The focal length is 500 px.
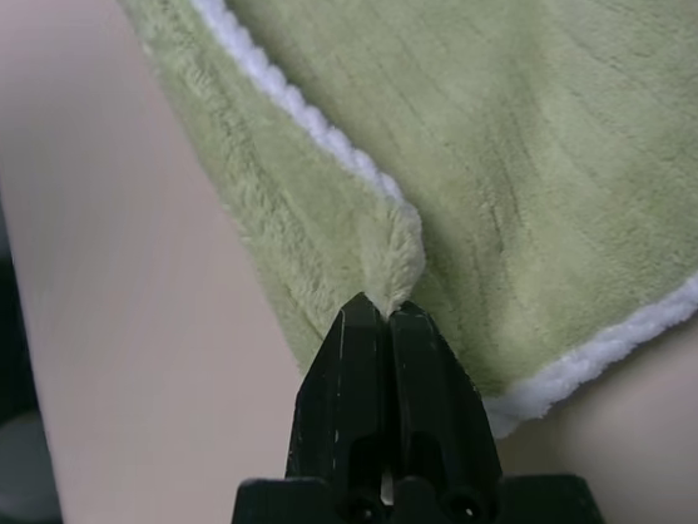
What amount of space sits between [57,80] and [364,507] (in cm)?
29.9

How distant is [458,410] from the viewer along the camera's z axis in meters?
0.085

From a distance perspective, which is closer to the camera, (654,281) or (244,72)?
(654,281)

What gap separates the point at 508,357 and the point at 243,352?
0.094m

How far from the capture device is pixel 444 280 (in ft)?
0.501

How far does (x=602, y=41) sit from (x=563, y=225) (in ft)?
0.235

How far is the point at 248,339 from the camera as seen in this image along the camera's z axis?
7.21 inches

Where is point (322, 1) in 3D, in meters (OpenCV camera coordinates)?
(-0.011, -0.111, 0.212)

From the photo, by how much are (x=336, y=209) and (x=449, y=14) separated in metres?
0.094

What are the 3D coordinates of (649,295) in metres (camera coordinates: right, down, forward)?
(0.080, 0.009, 0.133)

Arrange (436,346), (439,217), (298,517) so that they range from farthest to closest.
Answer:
1. (439,217)
2. (436,346)
3. (298,517)

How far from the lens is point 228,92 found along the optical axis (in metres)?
0.197

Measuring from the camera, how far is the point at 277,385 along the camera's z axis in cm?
17.4

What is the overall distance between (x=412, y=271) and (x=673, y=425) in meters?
0.081

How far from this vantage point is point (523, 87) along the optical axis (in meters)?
0.167

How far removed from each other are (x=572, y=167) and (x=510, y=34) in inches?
2.48

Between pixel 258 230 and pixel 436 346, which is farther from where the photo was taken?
pixel 258 230

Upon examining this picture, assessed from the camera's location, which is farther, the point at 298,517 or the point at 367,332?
the point at 367,332

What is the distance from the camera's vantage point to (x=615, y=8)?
0.570ft

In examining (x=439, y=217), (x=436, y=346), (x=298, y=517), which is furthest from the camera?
(x=439, y=217)

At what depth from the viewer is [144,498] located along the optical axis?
17.4 cm

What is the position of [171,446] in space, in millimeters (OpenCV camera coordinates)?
(-66, 68, 178)

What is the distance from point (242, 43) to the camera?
0.199 meters
